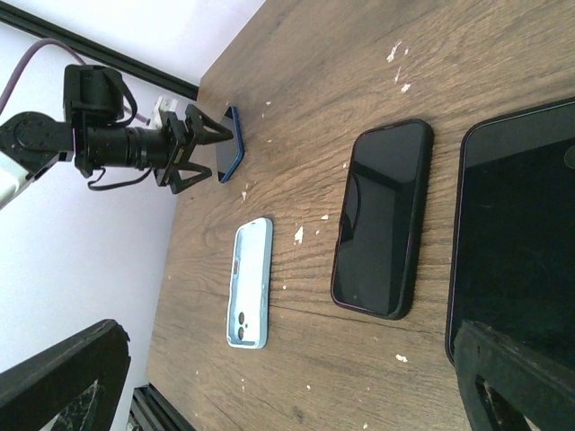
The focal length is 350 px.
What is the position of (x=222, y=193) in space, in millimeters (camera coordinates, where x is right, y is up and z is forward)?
(-105, 36, 583)

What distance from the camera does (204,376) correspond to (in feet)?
1.608

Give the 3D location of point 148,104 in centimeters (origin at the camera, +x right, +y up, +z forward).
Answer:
(-34.0, 27.5, 86.4)

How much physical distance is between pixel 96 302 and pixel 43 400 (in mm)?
786

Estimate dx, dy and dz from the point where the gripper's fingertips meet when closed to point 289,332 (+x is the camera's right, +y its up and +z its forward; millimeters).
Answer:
(2, -83, 257)

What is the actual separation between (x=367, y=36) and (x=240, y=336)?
36.6 cm

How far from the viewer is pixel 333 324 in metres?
0.303

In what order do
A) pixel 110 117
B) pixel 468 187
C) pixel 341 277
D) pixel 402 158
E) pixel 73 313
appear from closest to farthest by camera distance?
pixel 468 187 < pixel 402 158 < pixel 341 277 < pixel 110 117 < pixel 73 313

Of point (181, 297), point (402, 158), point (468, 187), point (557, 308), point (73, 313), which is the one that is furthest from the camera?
point (73, 313)

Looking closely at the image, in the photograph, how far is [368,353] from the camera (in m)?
0.266

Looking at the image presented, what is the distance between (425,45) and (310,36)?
0.688ft

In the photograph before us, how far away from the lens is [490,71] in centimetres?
23.3

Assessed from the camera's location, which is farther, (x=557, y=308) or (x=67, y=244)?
(x=67, y=244)

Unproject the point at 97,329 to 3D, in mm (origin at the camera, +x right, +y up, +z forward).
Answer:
(-45, -27, 82)

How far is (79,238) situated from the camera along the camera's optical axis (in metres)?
0.742

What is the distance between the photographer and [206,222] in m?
0.620

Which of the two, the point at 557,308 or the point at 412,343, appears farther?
the point at 412,343

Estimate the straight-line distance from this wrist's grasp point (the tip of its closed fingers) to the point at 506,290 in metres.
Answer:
0.146

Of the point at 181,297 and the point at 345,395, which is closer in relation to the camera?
the point at 345,395

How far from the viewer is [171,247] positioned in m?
0.763

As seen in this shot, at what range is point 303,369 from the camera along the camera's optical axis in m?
0.323

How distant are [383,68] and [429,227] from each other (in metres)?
0.164

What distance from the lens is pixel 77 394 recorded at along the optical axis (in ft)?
0.247

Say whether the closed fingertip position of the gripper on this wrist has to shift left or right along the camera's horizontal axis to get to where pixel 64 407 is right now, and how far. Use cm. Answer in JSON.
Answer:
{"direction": "left", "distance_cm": 4.6}

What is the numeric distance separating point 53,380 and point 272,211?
369mm

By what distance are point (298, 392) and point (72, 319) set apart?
60.4 cm

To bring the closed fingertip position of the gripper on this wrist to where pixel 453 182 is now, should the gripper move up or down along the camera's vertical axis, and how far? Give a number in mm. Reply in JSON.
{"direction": "up", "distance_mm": 57}
